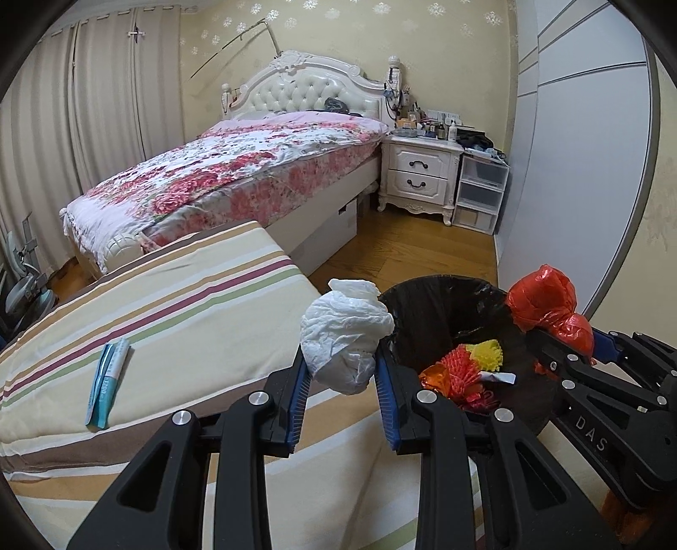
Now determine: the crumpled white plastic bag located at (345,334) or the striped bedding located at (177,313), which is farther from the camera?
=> the striped bedding
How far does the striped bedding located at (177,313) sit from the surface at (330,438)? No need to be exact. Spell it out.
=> one hundred eighty-nine millimetres
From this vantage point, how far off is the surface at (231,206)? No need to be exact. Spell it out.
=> six hundred forty-nine millimetres
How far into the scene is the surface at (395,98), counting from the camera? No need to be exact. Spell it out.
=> one thousand five hundred forty-five millimetres
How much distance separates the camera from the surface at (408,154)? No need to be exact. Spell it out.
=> one thousand four hundred eighty-four millimetres
